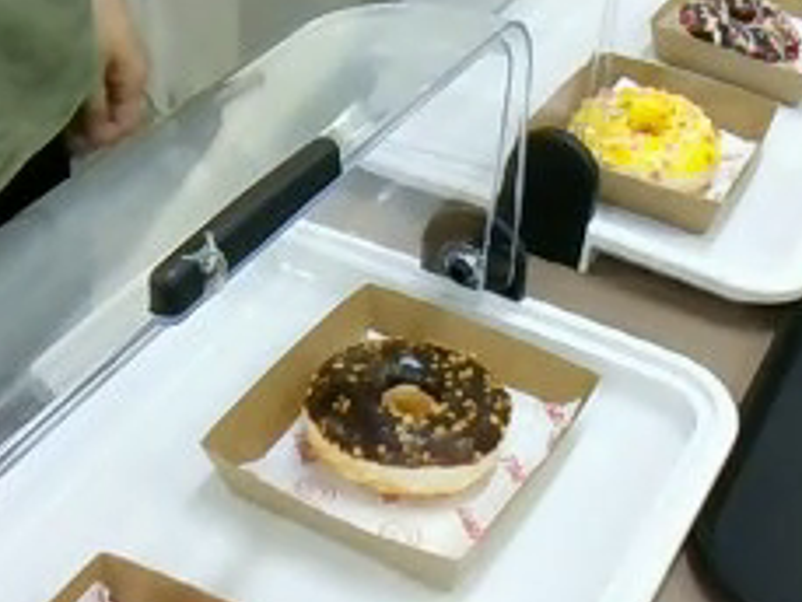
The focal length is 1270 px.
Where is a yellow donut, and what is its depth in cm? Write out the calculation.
Position in the image: (653, 134)
Endpoints: (577, 109), (720, 157)
Apparent size = √((720 − 577)² + (157 − 109)²) = 151 px
Actual size ≈ 9.4 cm
Depth = focal length × actual size ÷ apparent size = 1270 × 9.4 ÷ 151 = 79.1 cm
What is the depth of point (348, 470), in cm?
54.6
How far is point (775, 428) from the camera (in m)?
0.620
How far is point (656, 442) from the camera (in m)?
0.597
